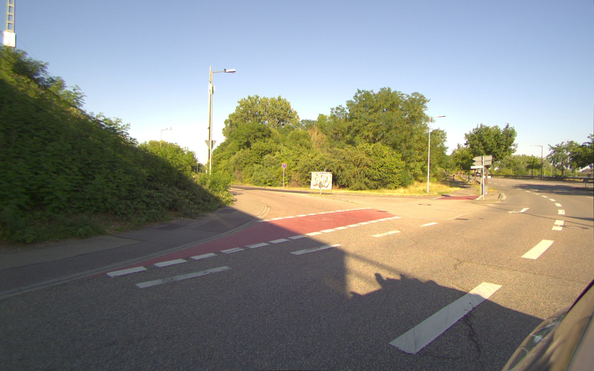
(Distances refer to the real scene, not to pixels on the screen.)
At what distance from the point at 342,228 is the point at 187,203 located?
5721 millimetres

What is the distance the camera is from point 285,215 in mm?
11916

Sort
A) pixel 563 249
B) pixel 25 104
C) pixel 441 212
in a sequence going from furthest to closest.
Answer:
1. pixel 441 212
2. pixel 25 104
3. pixel 563 249

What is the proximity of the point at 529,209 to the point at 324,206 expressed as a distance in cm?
1073

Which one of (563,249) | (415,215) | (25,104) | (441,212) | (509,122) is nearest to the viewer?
(563,249)

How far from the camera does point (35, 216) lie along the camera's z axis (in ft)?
22.5

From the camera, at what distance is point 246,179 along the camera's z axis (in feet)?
143

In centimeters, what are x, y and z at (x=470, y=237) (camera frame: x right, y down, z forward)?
(475, 144, 823)

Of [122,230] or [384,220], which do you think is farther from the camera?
[384,220]

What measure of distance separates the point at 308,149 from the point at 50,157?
38.3 m

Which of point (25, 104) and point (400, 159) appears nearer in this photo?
point (25, 104)

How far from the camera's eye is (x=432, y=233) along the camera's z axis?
29.0 feet

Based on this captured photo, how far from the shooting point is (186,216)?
1055 centimetres

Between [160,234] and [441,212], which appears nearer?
[160,234]

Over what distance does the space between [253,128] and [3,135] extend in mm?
43963

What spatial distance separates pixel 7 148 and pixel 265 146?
123 feet

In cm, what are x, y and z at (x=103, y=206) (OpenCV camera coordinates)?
(-495, 62, 802)

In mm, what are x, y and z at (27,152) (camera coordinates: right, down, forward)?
(-6453, -697, 7474)

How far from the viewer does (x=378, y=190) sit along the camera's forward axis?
34.7 m

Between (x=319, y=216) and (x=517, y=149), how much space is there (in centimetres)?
3699

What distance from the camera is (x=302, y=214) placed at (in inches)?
493

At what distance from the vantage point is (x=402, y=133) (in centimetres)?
4145

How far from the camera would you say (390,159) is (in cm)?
3667
